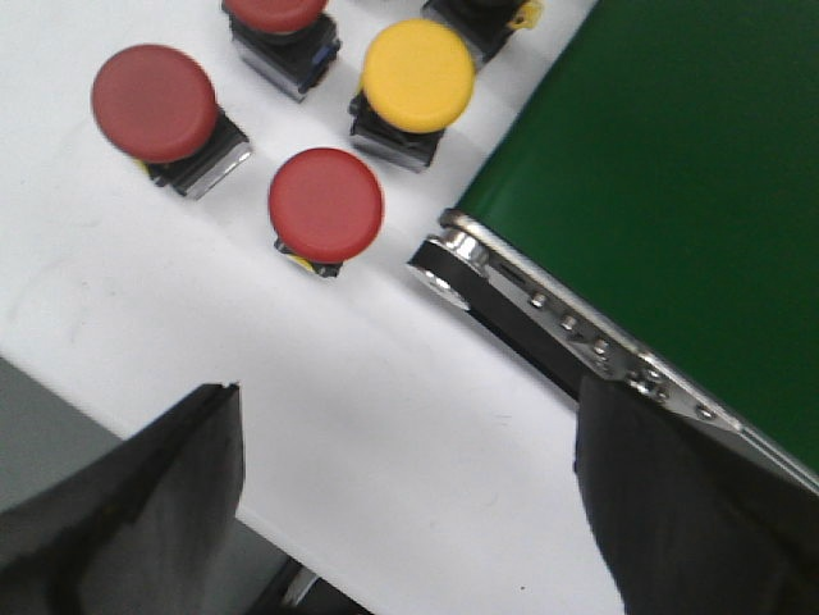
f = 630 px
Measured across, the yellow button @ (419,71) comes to 38 mm.
